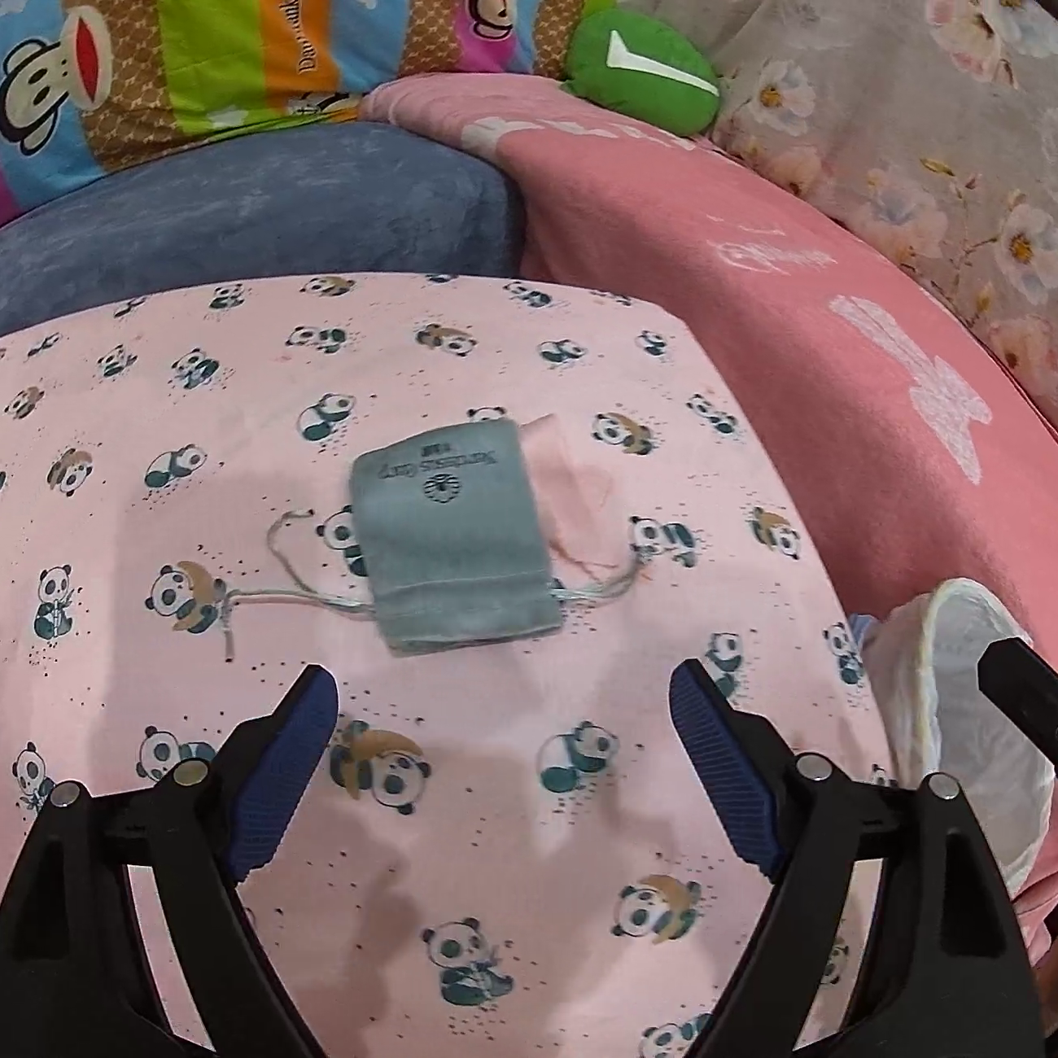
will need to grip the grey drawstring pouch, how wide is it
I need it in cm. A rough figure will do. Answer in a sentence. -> I'd say 7 centimetres.
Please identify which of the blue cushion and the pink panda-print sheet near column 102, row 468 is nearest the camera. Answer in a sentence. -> The pink panda-print sheet is closest.
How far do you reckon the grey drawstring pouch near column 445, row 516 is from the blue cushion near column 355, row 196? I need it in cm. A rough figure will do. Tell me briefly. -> Just about 46 centimetres.
